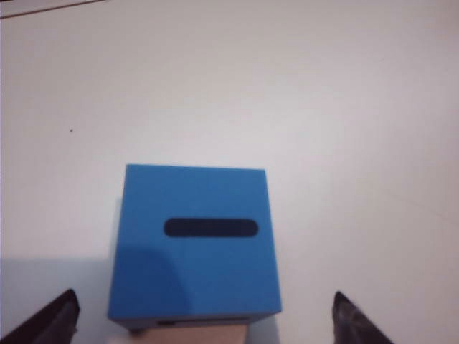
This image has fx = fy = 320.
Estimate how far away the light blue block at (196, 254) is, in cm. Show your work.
Real size: about 5.0 cm
Edge pixels: (115, 254), (275, 254)
Size in pixels = 275 - 115 = 160 px
Distance = focal length * real size / size in pixels = 320 * 5.0 / 160 = 10.0 cm
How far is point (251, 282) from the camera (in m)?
0.101
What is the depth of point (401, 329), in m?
0.152
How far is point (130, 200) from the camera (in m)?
0.108
